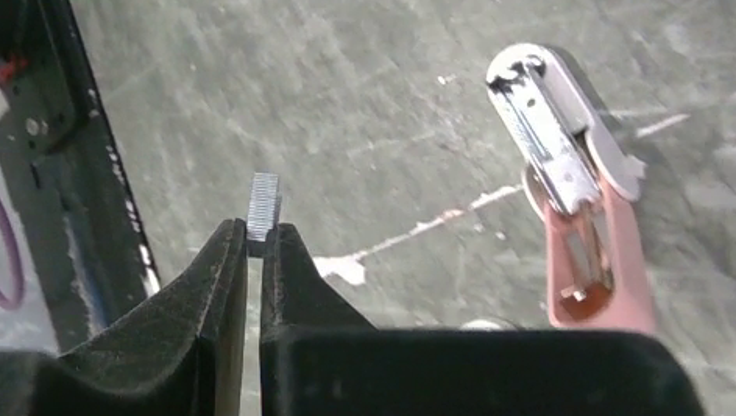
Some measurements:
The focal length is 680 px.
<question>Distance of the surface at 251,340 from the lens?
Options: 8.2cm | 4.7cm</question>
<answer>8.2cm</answer>
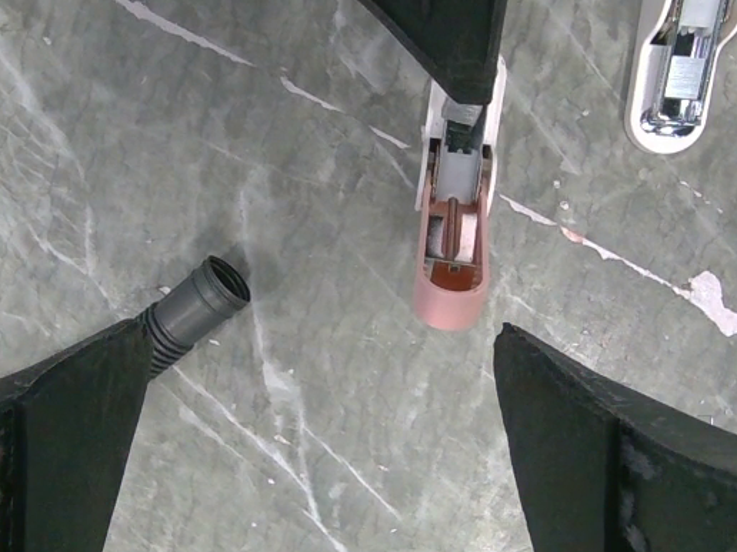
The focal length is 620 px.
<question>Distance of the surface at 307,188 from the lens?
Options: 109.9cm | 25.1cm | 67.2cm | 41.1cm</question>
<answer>25.1cm</answer>
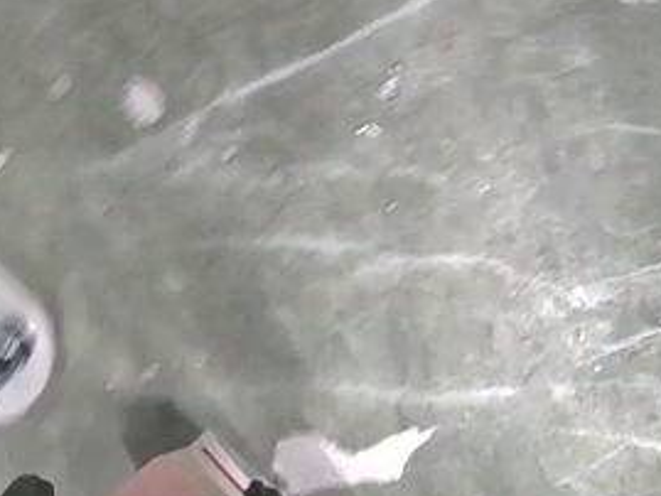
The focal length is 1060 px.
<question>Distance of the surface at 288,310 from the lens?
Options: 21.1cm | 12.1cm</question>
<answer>21.1cm</answer>
